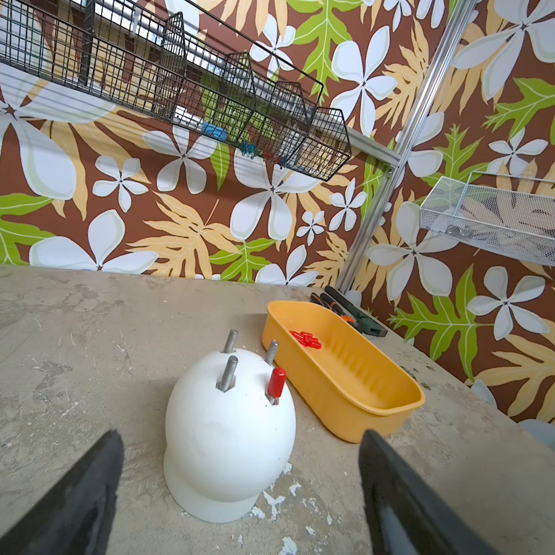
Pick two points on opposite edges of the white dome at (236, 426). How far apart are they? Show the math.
Actual size ~ 10.9 cm
Edge pixels: (165, 424), (296, 428)
Apparent size = sqrt((296 - 165)**2 + (428 - 424)**2) = 131 px
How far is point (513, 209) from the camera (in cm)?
67.1
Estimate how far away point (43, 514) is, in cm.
6.4
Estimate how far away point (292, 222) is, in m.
0.821
